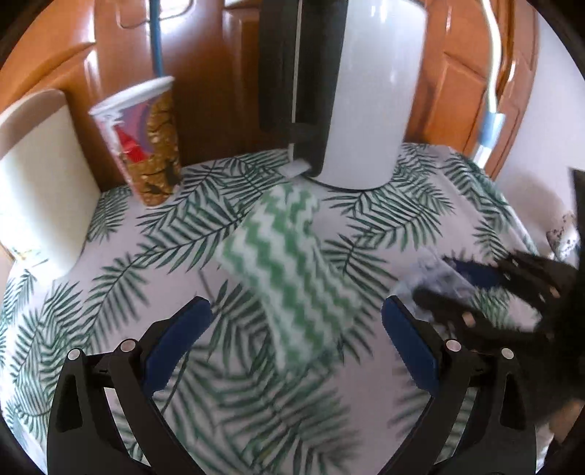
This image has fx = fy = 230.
the depth at the surface at <309, 107>?
A. 113 millimeters
B. 177 millimeters
B. 177 millimeters
please estimate depth for the surface at <112, 215>
A. 135 millimeters
B. 57 millimeters
C. 208 millimeters
D. 88 millimeters
C. 208 millimeters
Please report the distance between the lens and the surface at <408, 410>.
A. 22 millimeters
B. 10 millimeters
C. 48 millimeters
D. 102 millimeters
D. 102 millimeters
Would you say the surface at <388, 240> sits under 400 millimeters away from the camera?
A. No
B. Yes
B. Yes
